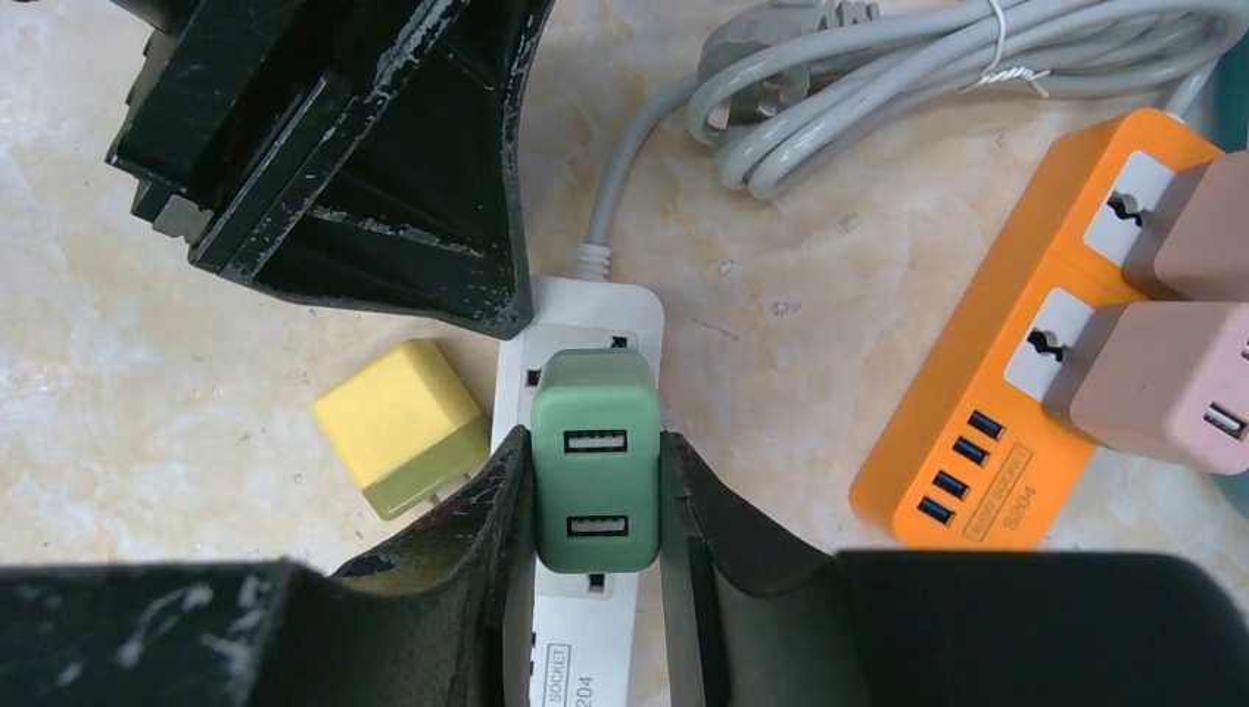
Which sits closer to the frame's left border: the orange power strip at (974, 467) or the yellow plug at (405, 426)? the yellow plug
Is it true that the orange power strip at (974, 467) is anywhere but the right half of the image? no
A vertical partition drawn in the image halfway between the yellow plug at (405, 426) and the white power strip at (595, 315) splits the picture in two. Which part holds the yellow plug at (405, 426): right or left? left
